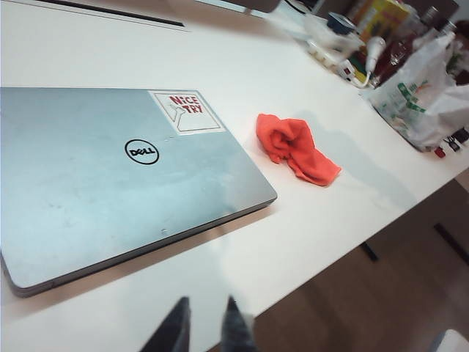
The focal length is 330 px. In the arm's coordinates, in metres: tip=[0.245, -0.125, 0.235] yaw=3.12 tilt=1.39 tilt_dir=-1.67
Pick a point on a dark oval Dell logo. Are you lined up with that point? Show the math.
Dark oval Dell logo: at (143, 152)
Spot straight below the gripper: below the image
Gap right in the image ~ -0.038 m
Gap up in the image ~ 0.274 m
Image right, in the arm's axes = (cos(yaw), sin(yaw)) = (cos(3.12), sin(3.12)) = (-1.000, 0.022)
Image up, in the arm's axes = (-sin(yaw), cos(yaw)) = (-0.022, -1.000)
Move = gap right * image right + gap up * image up = -0.038 * (-1.000, 0.022) + 0.274 * (-0.022, -1.000) = (0.032, -0.275) m
New position = tip + move = (0.245, -0.125) + (0.032, -0.275) = (0.277, -0.400) m
Length of the move = sqrt(0.032**2 + (-0.275)**2) = 0.277 m
Lined up (within 0.02 m)? 0.277 >= 0.02, so no
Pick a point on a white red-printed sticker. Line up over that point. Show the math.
White red-printed sticker: at (187, 111)
Spot straight below the gripper: below the image
Gap right in the image ~ -0.002 m
Gap up in the image ~ 0.396 m
Image right, in the arm's axes = (cos(yaw), sin(yaw)) = (cos(3.12), sin(3.12)) = (-1.000, 0.022)
Image up, in the arm's axes = (-sin(yaw), cos(yaw)) = (-0.022, -1.000)
Move = gap right * image right + gap up * image up = -0.002 * (-1.000, 0.022) + 0.396 * (-0.022, -1.000) = (-0.007, -0.396) m
New position = tip + move = (0.245, -0.125) + (-0.007, -0.396) = (0.238, -0.521) m
Length of the move = sqrt((-0.007)**2 + (-0.396)**2) = 0.396 m
Lined up already (within 0.02 m)? 0.396 >= 0.02, so no
